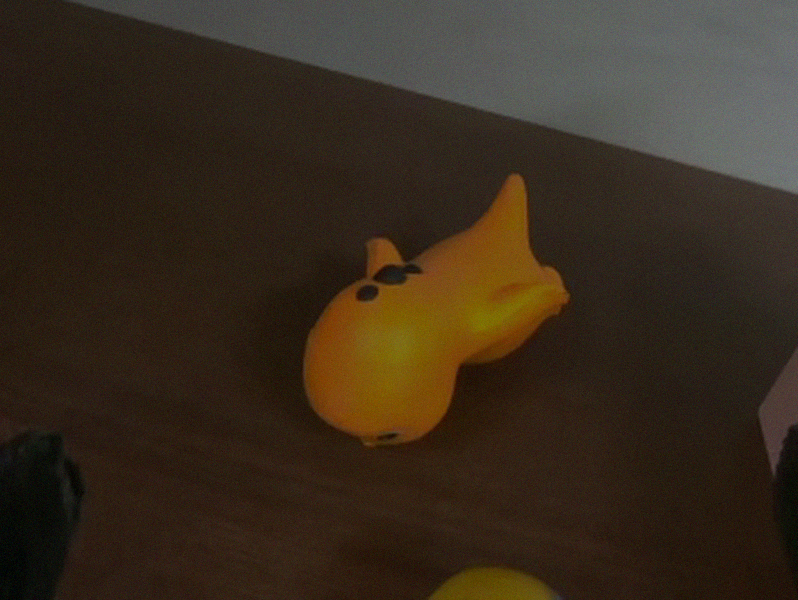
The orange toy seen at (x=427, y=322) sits 290 millimetres from the camera.
